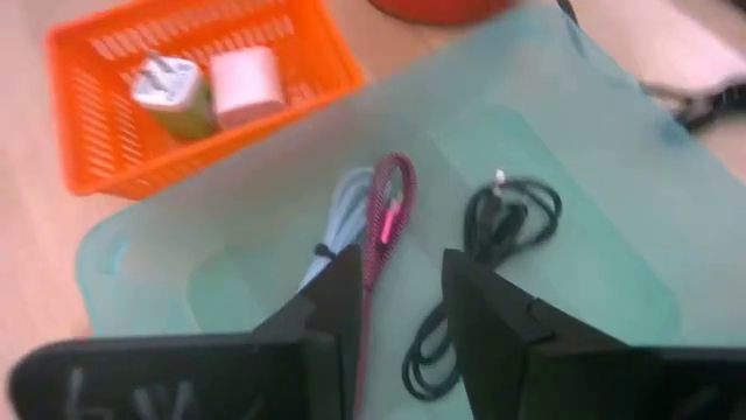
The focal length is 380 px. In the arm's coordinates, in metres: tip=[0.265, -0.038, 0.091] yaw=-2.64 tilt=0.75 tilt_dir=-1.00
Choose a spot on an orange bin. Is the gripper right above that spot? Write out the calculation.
Orange bin: pixel (94, 139)
Spot straight below the gripper: (403, 318)
Error right in the image: about -0.168 m
Error up in the image: about 0.090 m
Image right, in the arm's axes = (cos(yaw), sin(yaw)) = (cos(-2.64), sin(-2.64)) = (-0.877, -0.481)
Image up, in the arm's axes = (-sin(yaw), cos(yaw)) = (0.481, -0.877)
Move = error right * image right + error up * image up = -0.168 * (-0.877, -0.481) + 0.090 * (0.481, -0.877) = (0.191, 0.002) m
Goal = tip + move = (0.265, -0.038) + (0.191, 0.002) = (0.456, -0.036) m
Distance to move = sqrt(0.191^2 + 0.002^2) = 0.191 m
Lined up (within 0.02 m)? 0.191 >= 0.02, so no
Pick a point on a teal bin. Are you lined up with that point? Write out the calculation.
Teal bin: pixel (606, 210)
Spot straight below the gripper: (403, 318)
Error right in the image: about 0.125 m
Error up in the image: about 0.064 m
Image right, in the arm's axes = (cos(yaw), sin(yaw)) = (cos(-2.64), sin(-2.64)) = (-0.877, -0.481)
Image up, in the arm's axes = (-sin(yaw), cos(yaw)) = (0.481, -0.877)
Move = error right * image right + error up * image up = 0.125 * (-0.877, -0.481) + 0.064 * (0.481, -0.877) = (-0.079, -0.116) m
Goal = tip + move = (0.265, -0.038) + (-0.079, -0.116) = (0.186, -0.154) m
Distance to move = sqrt((-0.079)^2 + (-0.116)^2) = 0.140 m
Lined up (within 0.02 m)? 0.140 >= 0.02, so no
